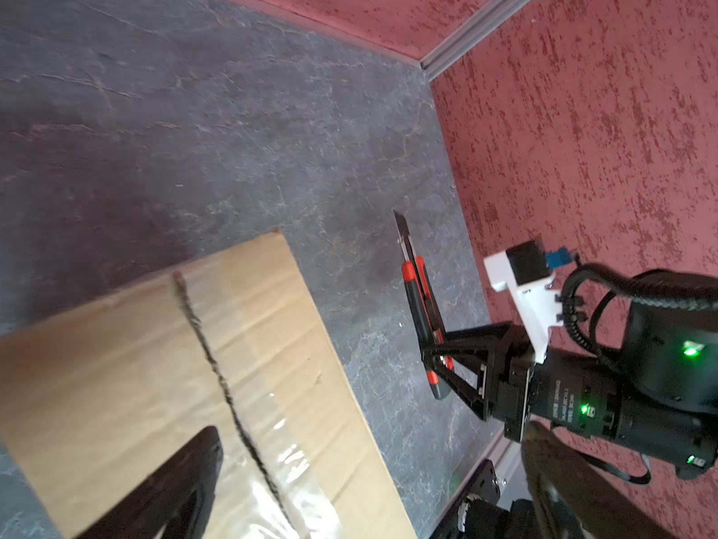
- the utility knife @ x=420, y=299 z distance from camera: 304mm
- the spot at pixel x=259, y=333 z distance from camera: 165mm
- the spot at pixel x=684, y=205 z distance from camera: 441mm
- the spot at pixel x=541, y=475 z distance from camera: 83mm
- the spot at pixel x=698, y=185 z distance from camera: 425mm
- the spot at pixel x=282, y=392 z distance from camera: 169mm
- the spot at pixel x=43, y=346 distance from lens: 117mm
